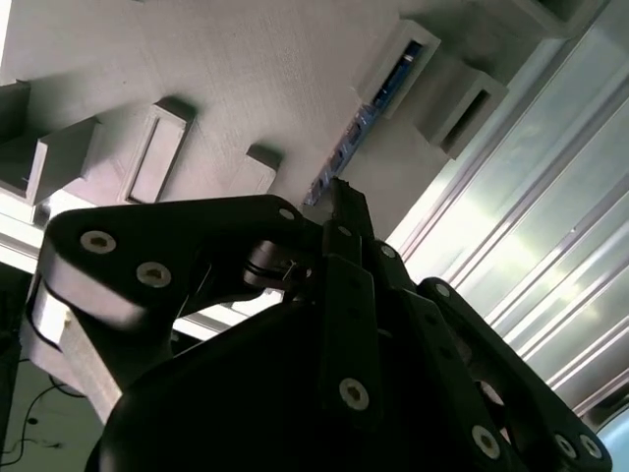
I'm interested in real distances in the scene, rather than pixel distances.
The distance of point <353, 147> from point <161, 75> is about 95 mm.
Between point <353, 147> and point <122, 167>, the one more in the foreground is point <353, 147>.
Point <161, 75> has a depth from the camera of 178 mm.
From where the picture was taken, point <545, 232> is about 222 mm away.
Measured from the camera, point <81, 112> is 188 mm away.
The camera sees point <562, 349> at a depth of 266 mm.
